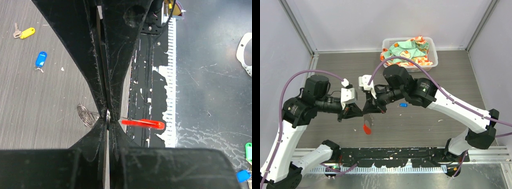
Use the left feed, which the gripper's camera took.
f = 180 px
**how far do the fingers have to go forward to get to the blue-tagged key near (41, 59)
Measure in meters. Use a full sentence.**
Projected onto the approach axis, the distance from the fingertips to the blue-tagged key near (41, 59) comes to 0.320 meters.

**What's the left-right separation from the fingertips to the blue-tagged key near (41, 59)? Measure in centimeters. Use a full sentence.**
To line the gripper up with the blue-tagged key near (41, 59), it needs to move 18.9 centimeters to the left.

